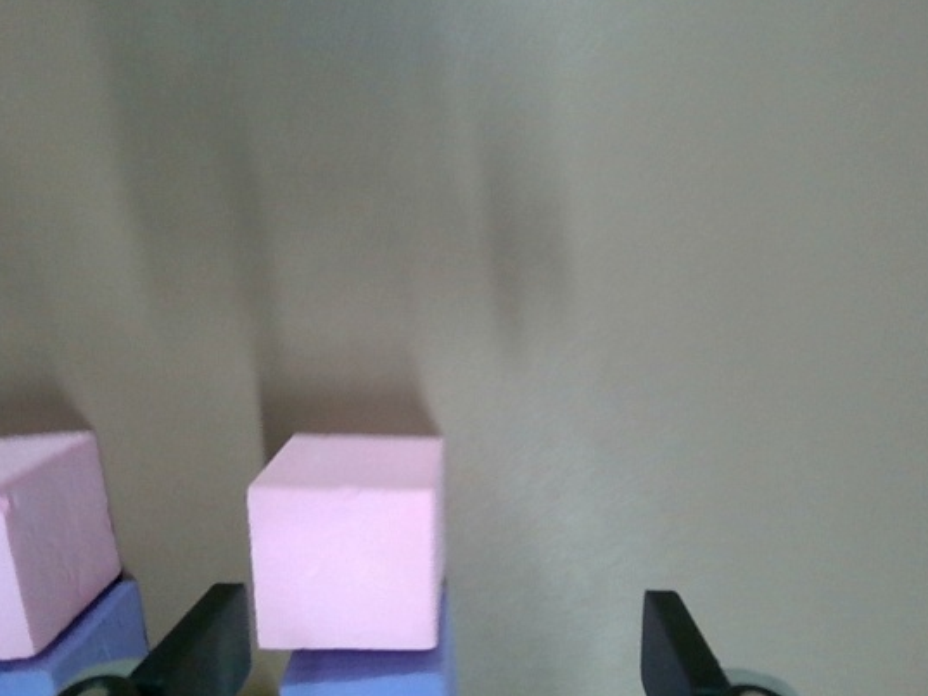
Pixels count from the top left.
- To get my fingers lined up with the pink block at pixel x=346, y=543, which way and how far do I move sideways?
A. left 34 millimetres
B. right 34 millimetres
- A
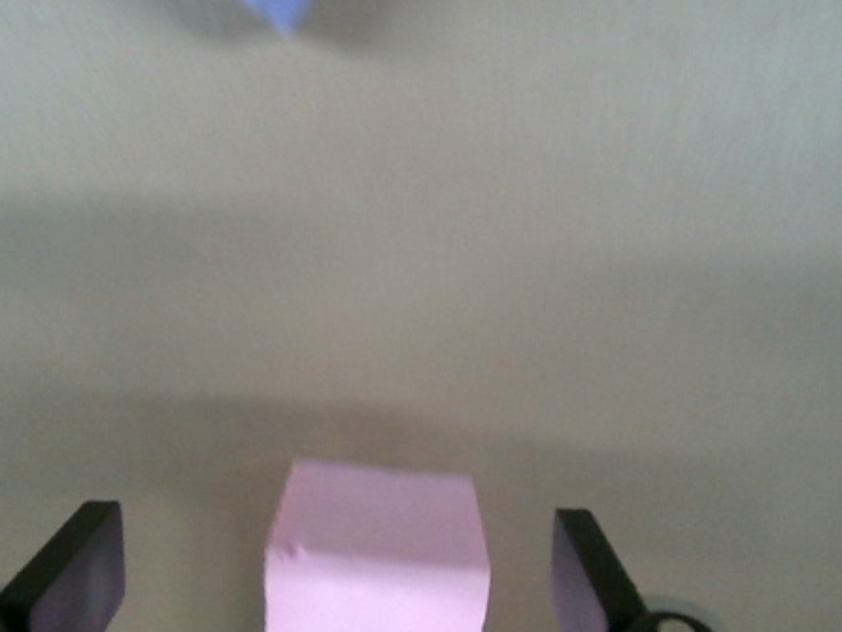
- To get my fingers lined up with the light pink block at pixel x=376, y=583, which way and how far do I move sideways? (Unit: mm)
- right 8 millimetres
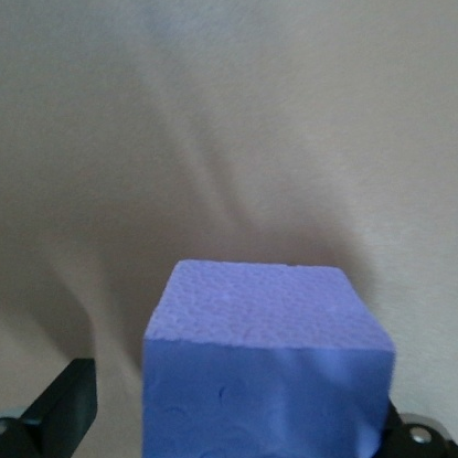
- To get my fingers lined up with the purple block at pixel x=262, y=383, which way and how far do I move sideways? (Unit: mm)
- right 13 millimetres
